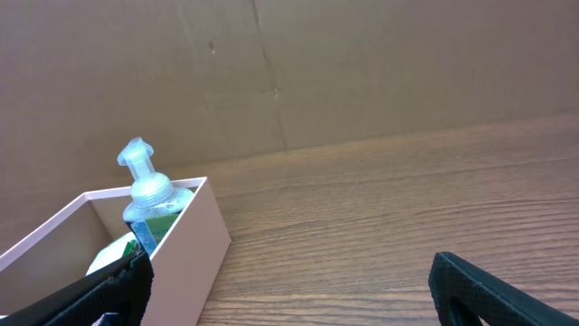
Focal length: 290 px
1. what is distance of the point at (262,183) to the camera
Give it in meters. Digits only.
0.535
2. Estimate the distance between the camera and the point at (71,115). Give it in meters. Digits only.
0.660
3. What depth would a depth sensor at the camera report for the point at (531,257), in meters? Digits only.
0.287
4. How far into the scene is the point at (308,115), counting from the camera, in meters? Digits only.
0.607
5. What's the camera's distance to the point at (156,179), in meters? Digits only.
0.324
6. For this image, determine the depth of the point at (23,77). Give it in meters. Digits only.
0.627
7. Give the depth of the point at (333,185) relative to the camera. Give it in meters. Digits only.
0.480
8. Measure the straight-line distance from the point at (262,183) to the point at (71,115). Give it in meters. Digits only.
0.484
